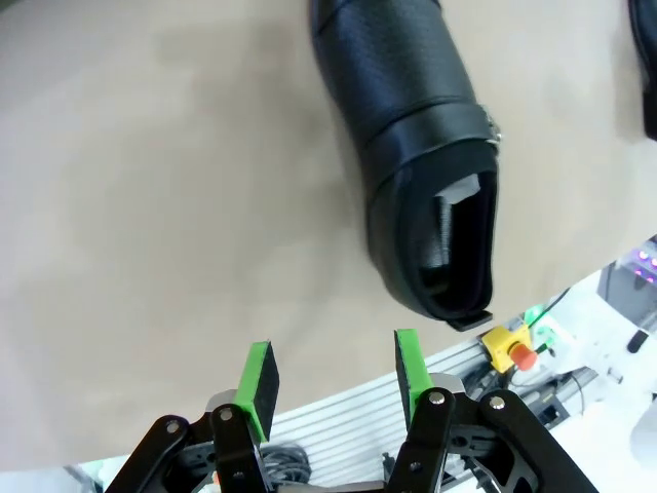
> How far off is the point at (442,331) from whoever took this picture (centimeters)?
Close to 36.1cm.
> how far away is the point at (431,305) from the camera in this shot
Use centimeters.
21.8cm or so.
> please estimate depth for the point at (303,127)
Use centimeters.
23.4cm.
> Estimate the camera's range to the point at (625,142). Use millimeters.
Its depth is about 345mm.
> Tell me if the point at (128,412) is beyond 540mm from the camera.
No
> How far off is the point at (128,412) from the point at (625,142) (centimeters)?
Looks like 62.7cm.
